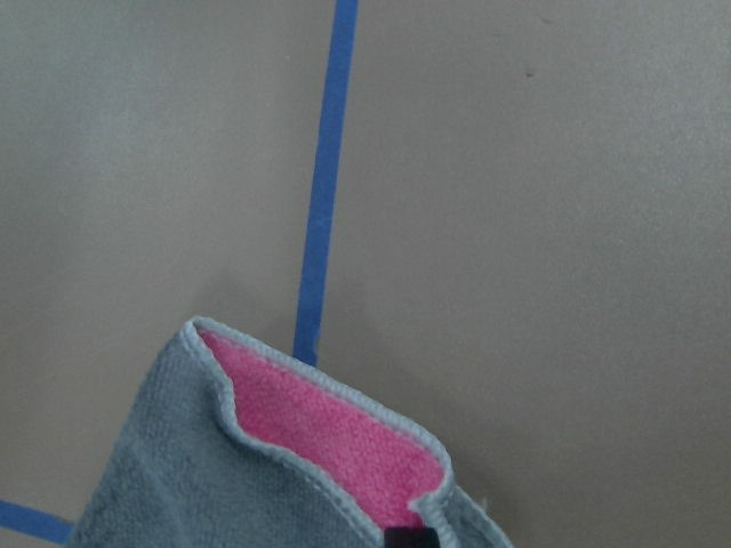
viewer distance to the point at (624, 207):
18.6 cm
the point at (729, 128) camera range:
18.1 cm
the point at (70, 394) range from camera:
23.9 cm
deeper of the point at (134, 243) and the point at (703, 111):
the point at (134, 243)
the point at (70, 394) to the point at (703, 111) straight line:
28.2 cm
the point at (535, 369) camera depth:
18.3 cm
the point at (599, 184) z-depth:
19.0 cm
Euclidean the point at (624, 207)–the point at (134, 243):
20.9 cm
